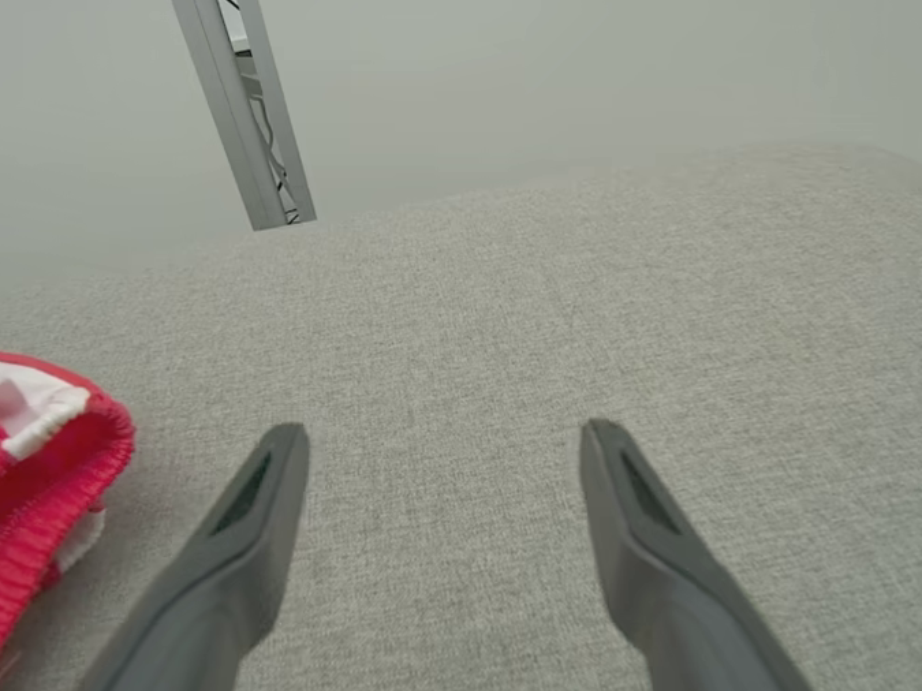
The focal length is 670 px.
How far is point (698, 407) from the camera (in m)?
0.213
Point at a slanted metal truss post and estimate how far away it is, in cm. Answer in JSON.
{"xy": [217, 41], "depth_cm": 59.1}
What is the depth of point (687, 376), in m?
0.226
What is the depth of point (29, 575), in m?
0.157
